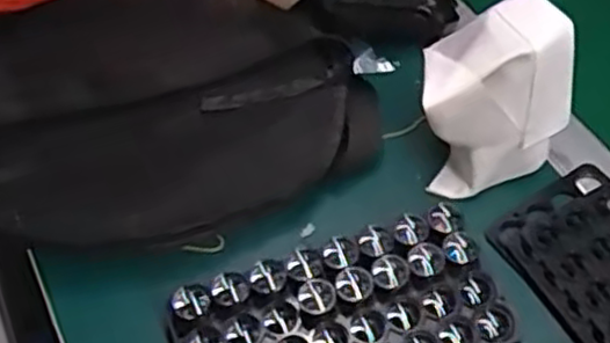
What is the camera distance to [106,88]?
22.35 inches

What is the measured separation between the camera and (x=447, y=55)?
50.5cm

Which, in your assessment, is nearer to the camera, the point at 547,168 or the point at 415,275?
the point at 415,275

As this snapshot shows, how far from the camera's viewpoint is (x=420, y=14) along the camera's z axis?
0.655m

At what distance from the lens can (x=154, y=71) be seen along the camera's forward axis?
22.59 inches

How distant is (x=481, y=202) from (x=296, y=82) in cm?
15.4

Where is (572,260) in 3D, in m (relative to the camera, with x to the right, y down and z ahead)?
(0.170, 0.056, 0.499)

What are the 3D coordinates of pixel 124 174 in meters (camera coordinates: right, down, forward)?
(-0.122, 0.002, 0.547)

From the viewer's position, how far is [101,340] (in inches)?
19.76

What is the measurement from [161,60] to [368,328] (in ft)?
0.817

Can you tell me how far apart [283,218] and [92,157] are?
139mm

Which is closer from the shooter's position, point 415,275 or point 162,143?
point 415,275

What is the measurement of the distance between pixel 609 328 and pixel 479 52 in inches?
7.28

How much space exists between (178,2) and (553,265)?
13.18 inches

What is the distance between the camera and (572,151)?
0.569 metres

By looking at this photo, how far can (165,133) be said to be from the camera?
1.813 feet

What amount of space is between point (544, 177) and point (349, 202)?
0.136 meters

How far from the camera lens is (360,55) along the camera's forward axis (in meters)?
0.621

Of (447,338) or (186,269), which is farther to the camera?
(186,269)

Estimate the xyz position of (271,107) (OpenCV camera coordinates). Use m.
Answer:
(-0.023, -0.045, 0.559)

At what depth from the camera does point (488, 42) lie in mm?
482
